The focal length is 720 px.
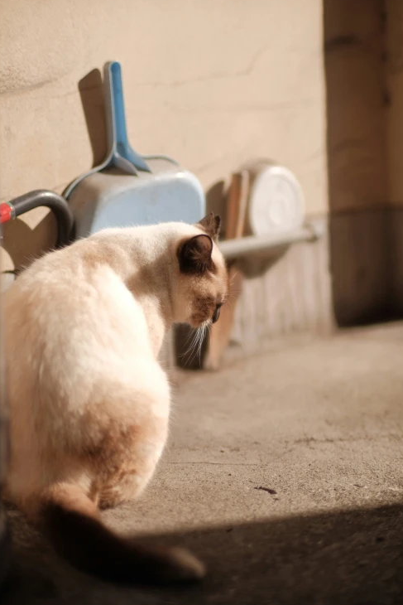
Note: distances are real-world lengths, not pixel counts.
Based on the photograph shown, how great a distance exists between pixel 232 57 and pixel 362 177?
100cm

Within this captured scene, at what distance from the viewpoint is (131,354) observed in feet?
5.81

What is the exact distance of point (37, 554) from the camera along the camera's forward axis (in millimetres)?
1607

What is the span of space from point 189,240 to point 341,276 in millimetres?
1906

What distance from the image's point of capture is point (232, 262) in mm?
3238

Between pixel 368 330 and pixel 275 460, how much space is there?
157cm

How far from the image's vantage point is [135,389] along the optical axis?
5.64ft

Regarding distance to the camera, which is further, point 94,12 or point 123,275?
point 94,12

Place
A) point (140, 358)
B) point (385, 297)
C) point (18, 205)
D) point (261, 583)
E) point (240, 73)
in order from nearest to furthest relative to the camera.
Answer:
1. point (261, 583)
2. point (140, 358)
3. point (18, 205)
4. point (240, 73)
5. point (385, 297)

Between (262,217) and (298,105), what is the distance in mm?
597

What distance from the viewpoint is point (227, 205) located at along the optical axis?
3149 mm

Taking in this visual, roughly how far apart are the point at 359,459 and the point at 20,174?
58.5 inches

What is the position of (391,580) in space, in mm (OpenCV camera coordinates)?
(400, 586, 1524)

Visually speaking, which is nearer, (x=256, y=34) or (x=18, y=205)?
(x=18, y=205)

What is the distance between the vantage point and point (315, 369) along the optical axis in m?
3.14

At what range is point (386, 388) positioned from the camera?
2.86 m

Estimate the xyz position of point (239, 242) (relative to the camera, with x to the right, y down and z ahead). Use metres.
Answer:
(0.16, -0.25, 3.05)

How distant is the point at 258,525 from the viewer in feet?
5.86

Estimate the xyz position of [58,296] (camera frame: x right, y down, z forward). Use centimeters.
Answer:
(-34, -1, 174)

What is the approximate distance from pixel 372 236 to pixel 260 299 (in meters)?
0.80

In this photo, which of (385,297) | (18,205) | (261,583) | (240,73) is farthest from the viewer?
(385,297)

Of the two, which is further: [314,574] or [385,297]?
[385,297]

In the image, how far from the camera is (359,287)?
148 inches
